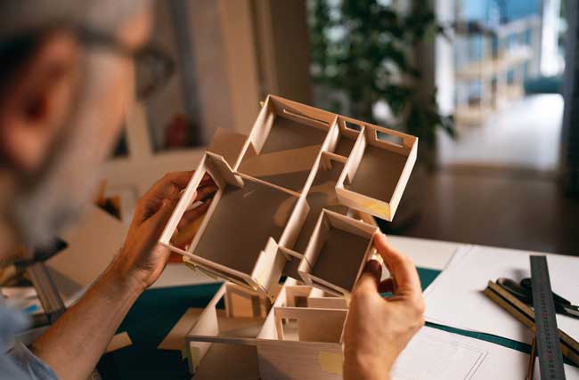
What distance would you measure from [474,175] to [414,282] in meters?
3.47

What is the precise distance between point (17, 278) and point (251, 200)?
905 mm

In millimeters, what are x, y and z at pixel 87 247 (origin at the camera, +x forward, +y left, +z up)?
(1417, 549, -158)

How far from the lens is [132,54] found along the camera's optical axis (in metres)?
0.50

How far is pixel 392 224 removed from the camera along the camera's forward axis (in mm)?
3291

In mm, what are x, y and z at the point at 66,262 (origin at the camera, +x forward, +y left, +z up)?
(1395, 598, -196)

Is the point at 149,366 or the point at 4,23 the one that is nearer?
the point at 4,23

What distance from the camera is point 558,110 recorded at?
3971 millimetres

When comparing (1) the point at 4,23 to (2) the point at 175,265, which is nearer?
(1) the point at 4,23

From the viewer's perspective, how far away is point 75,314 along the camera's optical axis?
96 centimetres

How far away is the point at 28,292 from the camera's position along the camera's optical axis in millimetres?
1405

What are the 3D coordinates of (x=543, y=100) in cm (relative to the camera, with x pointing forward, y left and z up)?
(437, -213, 75)

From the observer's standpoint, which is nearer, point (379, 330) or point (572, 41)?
point (379, 330)

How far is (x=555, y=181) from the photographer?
3754mm

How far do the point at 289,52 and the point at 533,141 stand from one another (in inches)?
94.6

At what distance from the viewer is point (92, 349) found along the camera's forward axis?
949mm

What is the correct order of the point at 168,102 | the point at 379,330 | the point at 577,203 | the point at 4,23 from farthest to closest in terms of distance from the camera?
1. the point at 577,203
2. the point at 168,102
3. the point at 379,330
4. the point at 4,23

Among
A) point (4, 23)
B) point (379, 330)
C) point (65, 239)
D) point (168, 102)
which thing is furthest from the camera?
point (168, 102)

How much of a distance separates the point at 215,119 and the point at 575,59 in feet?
7.03

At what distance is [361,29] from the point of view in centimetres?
289

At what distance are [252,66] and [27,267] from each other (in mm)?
1718

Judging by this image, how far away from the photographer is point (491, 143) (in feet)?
14.4

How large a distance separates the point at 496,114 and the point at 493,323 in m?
3.98
